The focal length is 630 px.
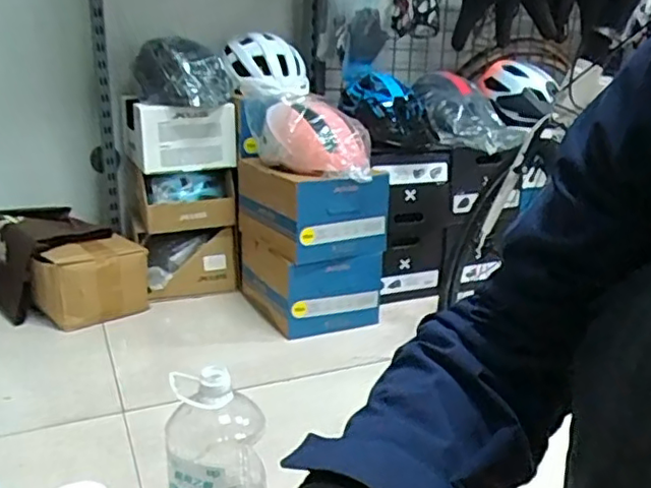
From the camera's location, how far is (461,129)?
59.67 inches

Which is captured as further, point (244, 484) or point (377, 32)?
point (377, 32)

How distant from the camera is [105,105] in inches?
60.23

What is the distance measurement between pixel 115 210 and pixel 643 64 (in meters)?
1.51

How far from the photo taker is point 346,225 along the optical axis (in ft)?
4.44

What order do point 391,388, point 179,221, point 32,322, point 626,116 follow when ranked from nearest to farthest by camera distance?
point 626,116 < point 391,388 < point 32,322 < point 179,221

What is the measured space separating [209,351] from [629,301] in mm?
1125

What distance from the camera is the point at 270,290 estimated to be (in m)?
1.46

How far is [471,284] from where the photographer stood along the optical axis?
62.99 inches

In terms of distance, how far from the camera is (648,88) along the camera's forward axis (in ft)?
0.93

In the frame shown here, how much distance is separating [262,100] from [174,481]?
900mm

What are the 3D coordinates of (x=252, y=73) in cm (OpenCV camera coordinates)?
(-17.5, -41.0, 152.4)

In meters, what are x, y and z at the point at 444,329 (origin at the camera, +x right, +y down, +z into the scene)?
(0.077, 0.056, 0.410)

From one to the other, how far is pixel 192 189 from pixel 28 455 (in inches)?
28.43

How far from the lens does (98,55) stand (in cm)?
144.1

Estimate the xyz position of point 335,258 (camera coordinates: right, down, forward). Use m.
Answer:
(0.021, 0.032, 1.362)

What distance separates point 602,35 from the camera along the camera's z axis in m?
1.10

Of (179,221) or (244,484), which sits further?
(179,221)

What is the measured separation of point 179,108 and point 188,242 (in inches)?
13.06

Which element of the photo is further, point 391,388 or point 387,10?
point 387,10

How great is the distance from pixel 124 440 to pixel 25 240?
608 millimetres

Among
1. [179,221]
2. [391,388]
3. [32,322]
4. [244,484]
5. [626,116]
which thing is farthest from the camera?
[179,221]

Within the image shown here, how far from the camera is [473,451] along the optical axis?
0.35 m
